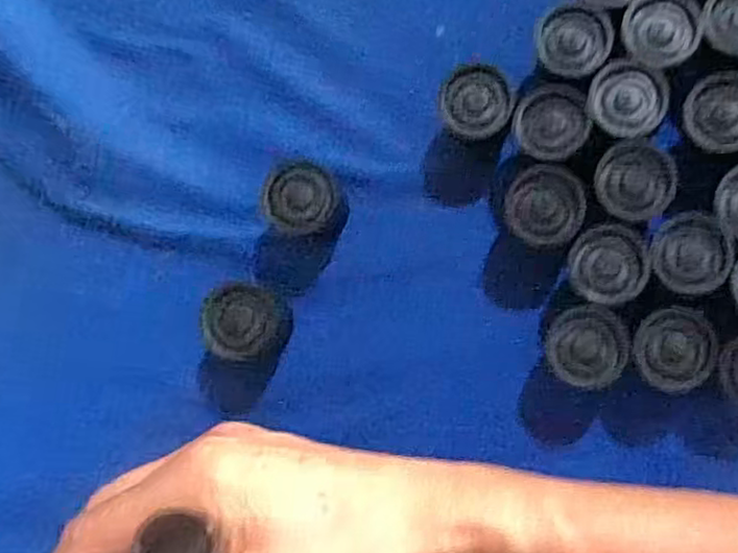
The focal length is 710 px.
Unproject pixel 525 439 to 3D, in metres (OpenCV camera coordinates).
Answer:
(0.075, 0.078, 0.328)

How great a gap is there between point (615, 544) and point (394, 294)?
160 millimetres

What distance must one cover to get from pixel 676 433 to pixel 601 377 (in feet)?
0.138

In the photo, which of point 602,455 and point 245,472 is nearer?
point 245,472

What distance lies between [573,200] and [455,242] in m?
0.067

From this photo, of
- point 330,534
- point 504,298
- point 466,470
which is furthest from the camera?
point 504,298

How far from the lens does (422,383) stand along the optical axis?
352 millimetres

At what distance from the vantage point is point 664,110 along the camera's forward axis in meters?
0.296

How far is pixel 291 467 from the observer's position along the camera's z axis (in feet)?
0.844

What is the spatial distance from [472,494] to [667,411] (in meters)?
0.099

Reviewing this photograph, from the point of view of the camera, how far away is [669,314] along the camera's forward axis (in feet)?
0.946

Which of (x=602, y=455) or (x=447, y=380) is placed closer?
(x=602, y=455)

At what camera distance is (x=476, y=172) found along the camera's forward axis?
1.114 feet

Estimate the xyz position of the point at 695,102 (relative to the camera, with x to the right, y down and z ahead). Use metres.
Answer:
(0.145, -0.077, 0.294)

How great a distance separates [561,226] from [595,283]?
2.9cm

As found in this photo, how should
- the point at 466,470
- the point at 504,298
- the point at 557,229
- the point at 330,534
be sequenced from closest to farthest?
the point at 330,534, the point at 466,470, the point at 557,229, the point at 504,298

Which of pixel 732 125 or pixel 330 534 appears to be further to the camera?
pixel 732 125

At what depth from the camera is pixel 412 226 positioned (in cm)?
35.4

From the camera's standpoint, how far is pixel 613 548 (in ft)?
0.816

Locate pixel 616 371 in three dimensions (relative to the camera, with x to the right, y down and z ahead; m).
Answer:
(0.107, 0.042, 0.293)

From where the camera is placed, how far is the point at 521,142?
0.313 m

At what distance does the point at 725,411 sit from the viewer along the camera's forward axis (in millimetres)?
279

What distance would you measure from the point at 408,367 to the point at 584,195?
0.400 ft
